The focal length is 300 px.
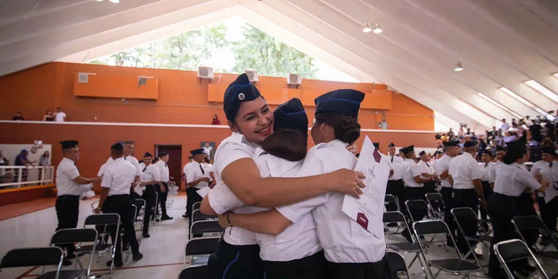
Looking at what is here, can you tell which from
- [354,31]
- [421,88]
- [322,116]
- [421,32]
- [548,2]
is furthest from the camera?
[421,88]

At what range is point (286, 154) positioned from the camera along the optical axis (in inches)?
44.4

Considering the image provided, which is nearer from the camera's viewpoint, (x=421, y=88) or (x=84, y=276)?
(x=84, y=276)

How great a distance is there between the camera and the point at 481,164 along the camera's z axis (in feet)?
23.5

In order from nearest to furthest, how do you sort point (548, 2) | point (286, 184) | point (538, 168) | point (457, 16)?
point (286, 184), point (538, 168), point (548, 2), point (457, 16)

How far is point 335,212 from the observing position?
1.12 meters

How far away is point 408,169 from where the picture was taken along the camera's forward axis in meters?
6.84

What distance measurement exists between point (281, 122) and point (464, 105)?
18.5m

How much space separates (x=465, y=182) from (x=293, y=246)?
16.7ft

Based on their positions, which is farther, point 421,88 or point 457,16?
point 421,88

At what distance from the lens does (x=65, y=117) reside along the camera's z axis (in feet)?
47.0

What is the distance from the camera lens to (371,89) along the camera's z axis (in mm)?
18375

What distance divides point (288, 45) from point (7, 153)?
52.5ft

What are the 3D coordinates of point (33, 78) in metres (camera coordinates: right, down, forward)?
(-11.69, -2.91, 14.35)

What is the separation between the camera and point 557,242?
3.78 m

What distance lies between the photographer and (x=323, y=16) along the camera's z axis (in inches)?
497

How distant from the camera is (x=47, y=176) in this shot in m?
13.3

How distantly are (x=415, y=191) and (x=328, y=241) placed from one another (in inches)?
259

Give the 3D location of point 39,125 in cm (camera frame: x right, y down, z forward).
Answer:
(-1084, -64, 1364)

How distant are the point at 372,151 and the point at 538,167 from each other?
6445mm

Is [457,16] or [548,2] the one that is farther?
[457,16]

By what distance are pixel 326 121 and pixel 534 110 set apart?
1646 centimetres

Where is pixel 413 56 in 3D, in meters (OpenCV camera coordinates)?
(5.75, -3.53, 12.89)
